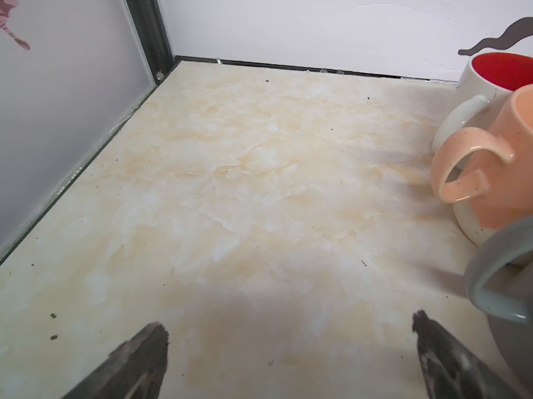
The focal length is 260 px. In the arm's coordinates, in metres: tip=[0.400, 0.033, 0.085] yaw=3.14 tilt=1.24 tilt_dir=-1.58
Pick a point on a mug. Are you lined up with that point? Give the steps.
Mug: pixel (496, 73)
Going straight down, the gripper lands at: (285, 386)
Error right in the image ≈ 0.196 m
Error up in the image ≈ 0.210 m
Image right, in the arm's axes = (cos(yaw), sin(yaw)) = (cos(3.14), sin(3.14)) = (-1.000, 0.002)
Image up, in the arm's axes = (-sin(yaw), cos(yaw)) = (-0.002, -1.000)
Move = error right * image right + error up * image up = 0.196 * (-1.000, 0.002) + 0.210 * (-0.002, -1.000) = (-0.196, -0.210) m
Goal = tip + move = (0.400, 0.033) + (-0.196, -0.210) = (0.204, -0.177) m
Distance to move = sqrt((-0.196)^2 + (-0.210)^2) = 0.287 m
Lined up (within 0.02 m)? 0.287 >= 0.02, so no
